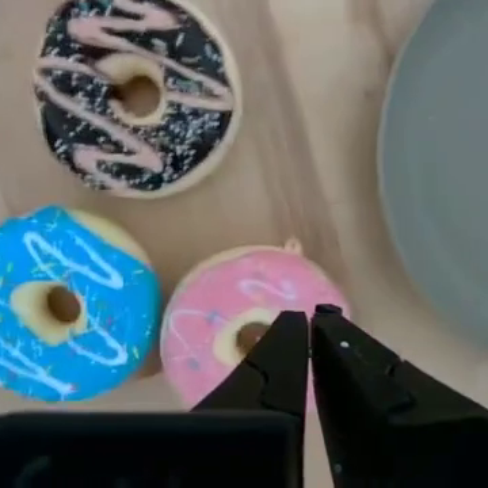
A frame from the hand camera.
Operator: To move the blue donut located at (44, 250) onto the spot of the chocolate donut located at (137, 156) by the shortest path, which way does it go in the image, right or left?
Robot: Right.
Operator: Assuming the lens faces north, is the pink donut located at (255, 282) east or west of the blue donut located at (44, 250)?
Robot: East.
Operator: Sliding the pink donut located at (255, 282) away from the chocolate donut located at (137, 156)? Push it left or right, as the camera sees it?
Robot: Right.
